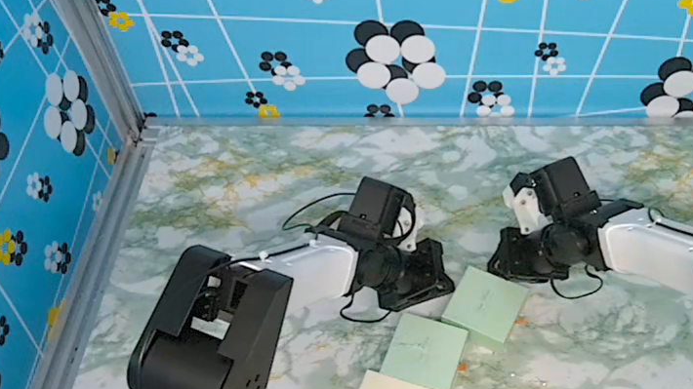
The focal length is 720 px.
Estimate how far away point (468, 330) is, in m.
0.942
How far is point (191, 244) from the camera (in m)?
1.077
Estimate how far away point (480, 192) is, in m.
1.142
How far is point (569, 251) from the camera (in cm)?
81.2
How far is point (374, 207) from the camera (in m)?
0.833
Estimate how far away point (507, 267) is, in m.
0.921
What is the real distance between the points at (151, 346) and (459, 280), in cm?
54.1
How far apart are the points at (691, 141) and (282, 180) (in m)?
0.679
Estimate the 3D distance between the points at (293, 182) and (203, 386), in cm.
63.2
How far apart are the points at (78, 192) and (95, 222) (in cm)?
5.6
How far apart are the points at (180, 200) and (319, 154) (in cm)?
23.0
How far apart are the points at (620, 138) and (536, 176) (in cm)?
38.5
